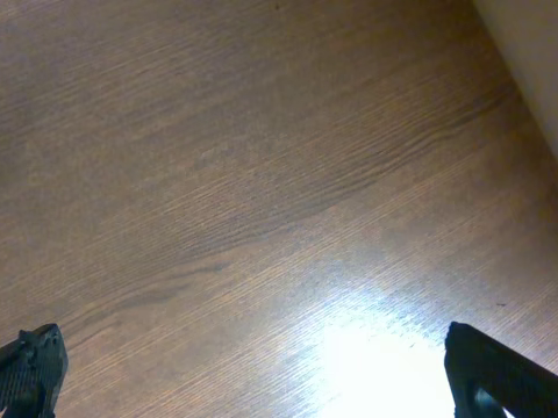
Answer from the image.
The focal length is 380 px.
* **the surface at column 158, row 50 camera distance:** 13.1 inches
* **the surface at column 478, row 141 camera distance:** 16.3 inches
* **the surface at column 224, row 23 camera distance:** 13.9 inches
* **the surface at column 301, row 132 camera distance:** 14.2 inches
